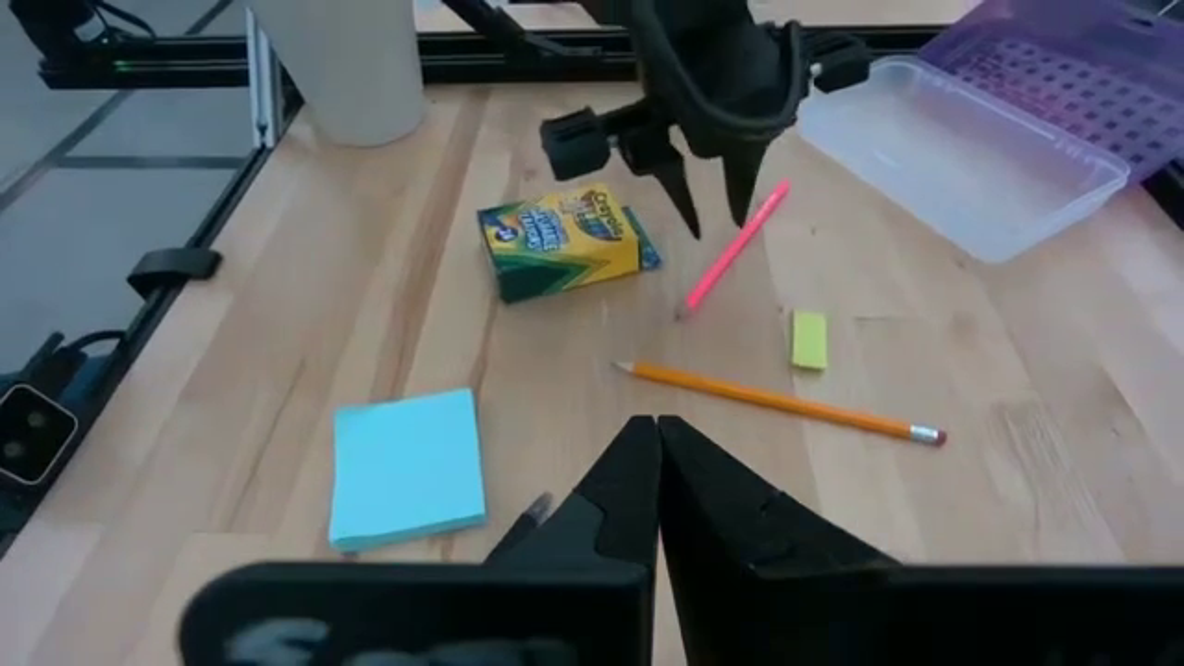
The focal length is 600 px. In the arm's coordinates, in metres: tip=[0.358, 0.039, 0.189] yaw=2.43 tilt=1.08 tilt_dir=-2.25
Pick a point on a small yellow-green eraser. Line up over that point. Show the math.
Small yellow-green eraser: at (809, 341)
Where the gripper would land: below the picture
Error right in the picture ~ 0.111 m
Error up in the picture ~ 0.184 m
Picture right, in the arm's axes = (cos(yaw), sin(yaw)) = (cos(2.43), sin(2.43)) = (-0.757, 0.653)
Picture up, in the arm's axes = (-sin(yaw), cos(yaw)) = (-0.653, -0.757)
Move = error right * picture right + error up * picture up = 0.111 * (-0.757, 0.653) + 0.184 * (-0.653, -0.757) = (-0.204, -0.067) m
New position = tip + move = (0.358, 0.039) + (-0.204, -0.067) = (0.154, -0.028) m
Distance to move = sqrt((-0.204)**2 + (-0.067)**2) = 0.215 m
Lined up already (within 0.02 m)? 0.215 >= 0.02, so no
